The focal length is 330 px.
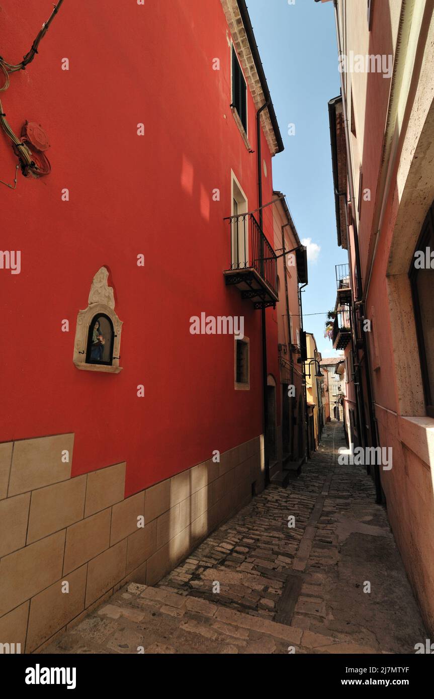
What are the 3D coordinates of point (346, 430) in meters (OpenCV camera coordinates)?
(10.88, 6.77, 27.66)

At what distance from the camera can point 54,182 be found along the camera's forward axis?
3041 mm

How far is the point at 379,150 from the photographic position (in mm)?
3857

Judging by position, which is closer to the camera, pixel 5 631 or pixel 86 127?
pixel 5 631

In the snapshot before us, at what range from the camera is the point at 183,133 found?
19.0 feet

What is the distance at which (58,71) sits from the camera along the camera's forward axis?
3164 millimetres

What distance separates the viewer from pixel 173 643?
9.18 feet

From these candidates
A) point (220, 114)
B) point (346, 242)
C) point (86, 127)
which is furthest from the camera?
point (346, 242)

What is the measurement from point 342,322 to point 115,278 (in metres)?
22.2

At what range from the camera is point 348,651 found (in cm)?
270

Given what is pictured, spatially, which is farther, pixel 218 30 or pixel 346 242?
pixel 346 242

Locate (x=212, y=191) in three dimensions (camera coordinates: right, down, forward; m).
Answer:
(-0.09, -3.42, 7.14)

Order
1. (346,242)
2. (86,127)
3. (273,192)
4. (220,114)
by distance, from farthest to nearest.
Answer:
(346,242), (273,192), (220,114), (86,127)

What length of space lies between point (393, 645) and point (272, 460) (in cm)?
897

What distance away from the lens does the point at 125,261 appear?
159 inches

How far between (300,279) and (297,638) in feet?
65.5

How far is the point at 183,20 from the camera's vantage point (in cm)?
604

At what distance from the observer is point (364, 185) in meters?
6.21

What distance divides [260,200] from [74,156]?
883 centimetres

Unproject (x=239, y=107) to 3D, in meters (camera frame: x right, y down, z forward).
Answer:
(0.63, -6.88, 9.37)

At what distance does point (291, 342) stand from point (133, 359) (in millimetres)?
12874

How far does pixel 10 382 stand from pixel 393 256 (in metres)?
3.88

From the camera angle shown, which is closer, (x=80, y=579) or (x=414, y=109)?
(x=414, y=109)
